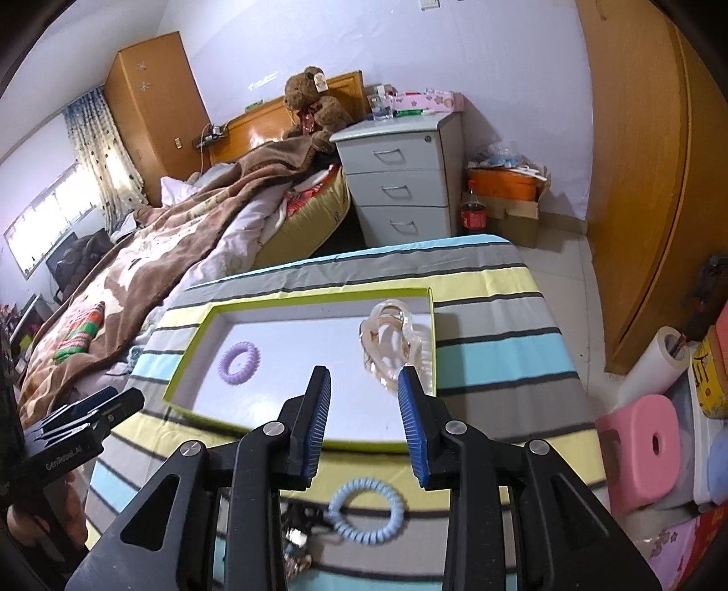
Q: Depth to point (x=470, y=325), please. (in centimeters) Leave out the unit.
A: 26.2
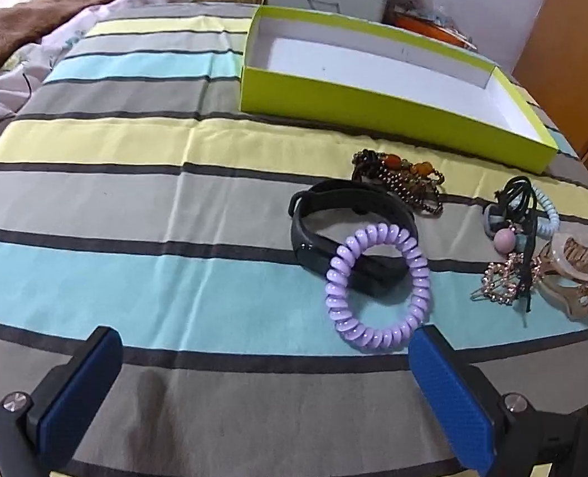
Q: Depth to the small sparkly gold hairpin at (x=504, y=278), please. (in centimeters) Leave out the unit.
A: 17.6
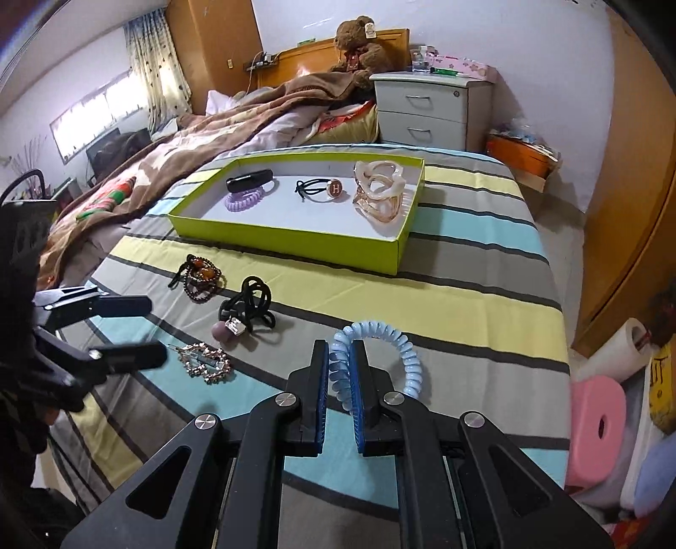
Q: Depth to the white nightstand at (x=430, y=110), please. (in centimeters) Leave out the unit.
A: 75.8
